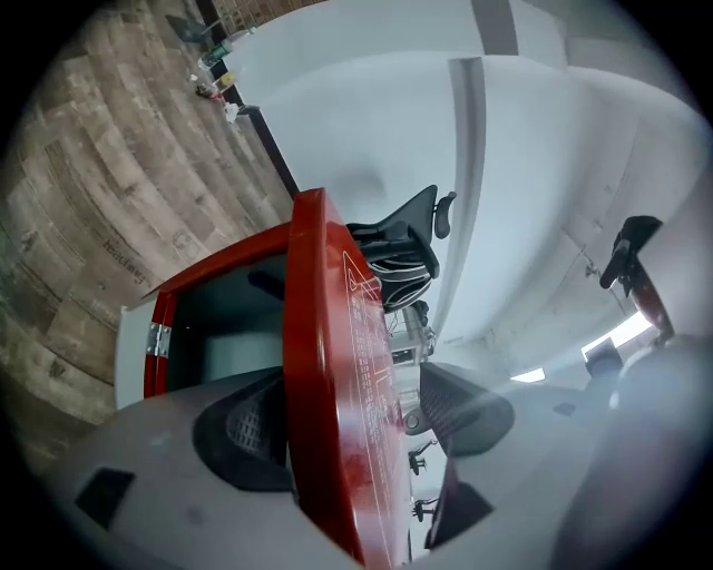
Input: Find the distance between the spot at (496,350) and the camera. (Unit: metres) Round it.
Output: 3.3 m
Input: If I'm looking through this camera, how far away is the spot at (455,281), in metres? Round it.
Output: 2.0 m
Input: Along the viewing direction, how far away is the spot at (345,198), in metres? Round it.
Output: 1.3 m
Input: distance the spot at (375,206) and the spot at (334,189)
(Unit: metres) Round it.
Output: 0.4 m
